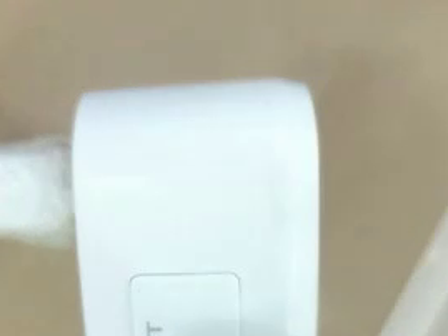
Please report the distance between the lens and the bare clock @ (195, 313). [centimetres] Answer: Close to 10.6 centimetres.
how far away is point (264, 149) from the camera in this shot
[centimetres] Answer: Approximately 10.4 centimetres.
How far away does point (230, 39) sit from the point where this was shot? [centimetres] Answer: Estimated at 43.9 centimetres.
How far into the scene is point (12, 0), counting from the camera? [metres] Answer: I'd estimate 0.435 metres.
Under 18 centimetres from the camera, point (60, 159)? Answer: no
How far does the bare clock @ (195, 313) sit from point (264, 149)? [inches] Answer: 1.2 inches
